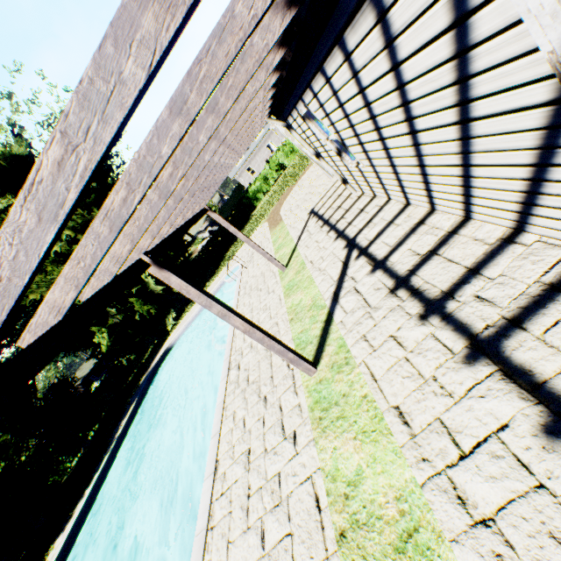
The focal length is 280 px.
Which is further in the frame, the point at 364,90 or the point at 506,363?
the point at 364,90

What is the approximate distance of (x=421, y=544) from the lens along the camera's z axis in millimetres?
2117

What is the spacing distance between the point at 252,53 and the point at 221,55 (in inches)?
33.7

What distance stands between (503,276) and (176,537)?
12364 mm

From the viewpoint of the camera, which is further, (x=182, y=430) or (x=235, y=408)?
(x=182, y=430)

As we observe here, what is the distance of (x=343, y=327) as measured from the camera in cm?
457

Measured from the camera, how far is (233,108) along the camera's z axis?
305 centimetres

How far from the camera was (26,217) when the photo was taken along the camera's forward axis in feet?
3.54

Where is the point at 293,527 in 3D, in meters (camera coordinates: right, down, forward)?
(0.14, 2.71, 3.08)

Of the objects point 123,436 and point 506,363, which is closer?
point 506,363

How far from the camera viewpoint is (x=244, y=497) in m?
3.98

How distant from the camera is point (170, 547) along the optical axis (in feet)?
30.9

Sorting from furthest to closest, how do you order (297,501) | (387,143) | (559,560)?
(387,143) > (297,501) > (559,560)

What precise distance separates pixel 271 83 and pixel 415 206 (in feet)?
10.3

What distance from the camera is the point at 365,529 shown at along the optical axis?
2490 millimetres

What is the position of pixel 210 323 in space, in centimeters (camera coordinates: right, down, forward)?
(-490, 305, 1972)

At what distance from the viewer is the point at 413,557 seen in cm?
211

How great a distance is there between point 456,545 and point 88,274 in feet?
10.5

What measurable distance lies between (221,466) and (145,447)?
41.9 ft

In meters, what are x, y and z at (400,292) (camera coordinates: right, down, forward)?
(1.70, 0.17, 3.99)

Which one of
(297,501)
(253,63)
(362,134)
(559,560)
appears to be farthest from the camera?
(362,134)

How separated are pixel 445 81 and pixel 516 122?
57 cm

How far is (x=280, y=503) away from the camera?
341 centimetres
